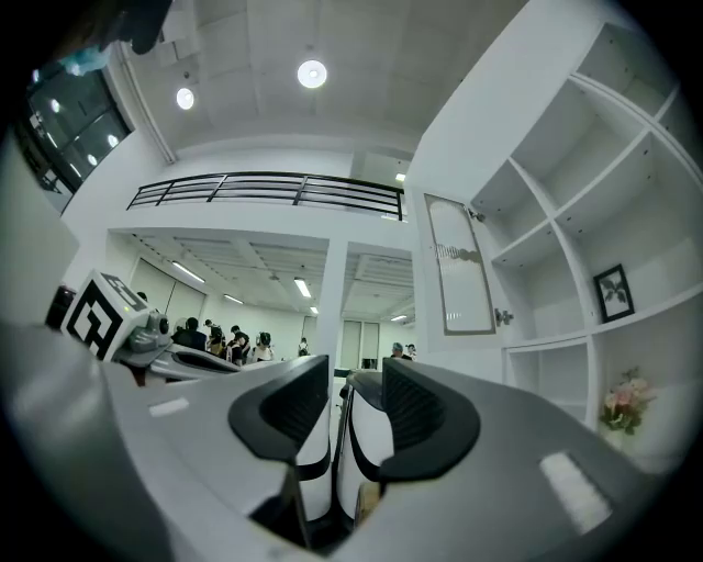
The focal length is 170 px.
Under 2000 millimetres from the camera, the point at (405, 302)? no
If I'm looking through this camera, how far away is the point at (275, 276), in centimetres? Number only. 333
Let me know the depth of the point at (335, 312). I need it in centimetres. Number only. 153
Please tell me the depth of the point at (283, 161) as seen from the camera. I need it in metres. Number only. 2.78
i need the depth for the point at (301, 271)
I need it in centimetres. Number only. 316
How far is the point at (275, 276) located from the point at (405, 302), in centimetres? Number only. 332
